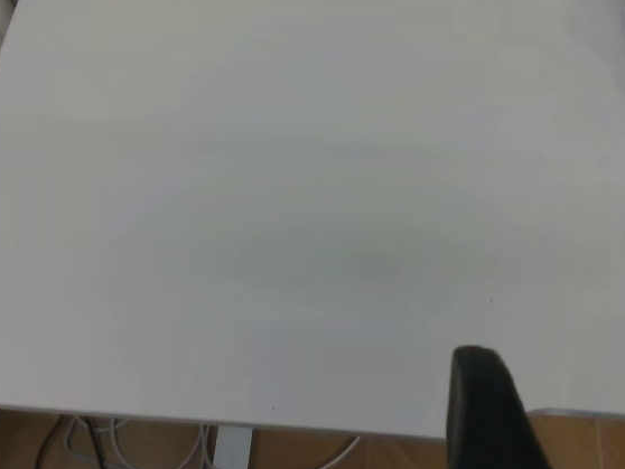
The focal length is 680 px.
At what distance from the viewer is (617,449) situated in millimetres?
1168

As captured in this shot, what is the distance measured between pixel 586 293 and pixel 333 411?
19.5 cm

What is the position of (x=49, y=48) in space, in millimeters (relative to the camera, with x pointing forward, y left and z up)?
(590, 221, 157)

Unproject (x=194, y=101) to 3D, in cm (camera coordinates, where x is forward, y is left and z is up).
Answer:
(56.2, 9.6, 10.8)

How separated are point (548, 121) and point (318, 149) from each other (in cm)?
18.4

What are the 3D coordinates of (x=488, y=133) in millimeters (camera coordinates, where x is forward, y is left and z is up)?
(540, -139, 80)

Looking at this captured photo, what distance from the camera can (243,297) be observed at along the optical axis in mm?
486

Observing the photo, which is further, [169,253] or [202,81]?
[202,81]

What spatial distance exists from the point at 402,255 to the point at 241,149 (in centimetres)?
15.3

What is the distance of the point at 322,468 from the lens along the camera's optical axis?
114.4 cm

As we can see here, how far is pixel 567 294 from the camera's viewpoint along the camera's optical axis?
477mm

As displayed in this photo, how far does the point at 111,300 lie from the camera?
489 millimetres

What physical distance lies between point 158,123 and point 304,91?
0.120 meters

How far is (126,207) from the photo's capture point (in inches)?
20.51

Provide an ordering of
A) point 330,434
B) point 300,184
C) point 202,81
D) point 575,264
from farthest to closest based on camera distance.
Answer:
point 202,81, point 300,184, point 575,264, point 330,434

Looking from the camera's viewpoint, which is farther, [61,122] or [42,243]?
[61,122]

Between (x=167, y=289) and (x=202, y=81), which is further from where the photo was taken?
(x=202, y=81)

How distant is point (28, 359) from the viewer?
0.472 metres

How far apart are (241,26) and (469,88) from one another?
0.663ft

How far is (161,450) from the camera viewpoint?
117.8cm

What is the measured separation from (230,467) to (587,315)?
82.6 cm

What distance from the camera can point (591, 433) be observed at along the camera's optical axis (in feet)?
3.870

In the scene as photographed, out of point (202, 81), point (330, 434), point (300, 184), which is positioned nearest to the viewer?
point (330, 434)
